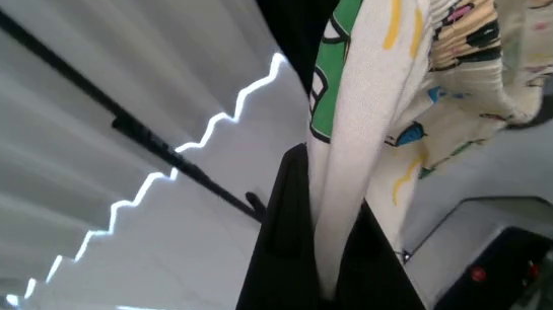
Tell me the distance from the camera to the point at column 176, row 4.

1.2 metres.

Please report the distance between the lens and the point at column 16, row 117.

1.1 metres.

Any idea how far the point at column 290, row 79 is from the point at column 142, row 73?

0.6 metres.

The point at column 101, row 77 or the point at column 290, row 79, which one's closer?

The point at column 101, row 77.

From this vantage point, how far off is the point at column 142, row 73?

1.2 metres.

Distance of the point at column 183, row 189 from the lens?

1.4 metres.

